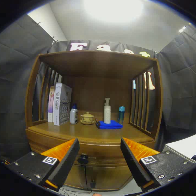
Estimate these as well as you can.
[request] Give an estimate of the distance between the folded blue cloth located at 110,125 and the saucer located at 87,123. [millimeters] Leave out the unit.
[reply] 147
[request] Which has the larger distance to the camera, the spot at 120,46 or the white pump bottle located at 107,111?
[reply] spot at 120,46
[request] Estimate how far from the lens the drawer located at 97,152 is. [millimeters] Leave out the unit.
[reply] 246
[request] How far from the camera would you say the saucer located at 87,123 is, in millimeters? Leave out the unit.
[reply] 535
[request] What's the camera depth reading for the folded blue cloth located at 110,125, in millimeters? Leave out the unit.
[reply] 476
[request] Is the distance from the camera to the spot at 79,63 greater than the distance to the spot at 105,71? Yes or no?
[reply] no
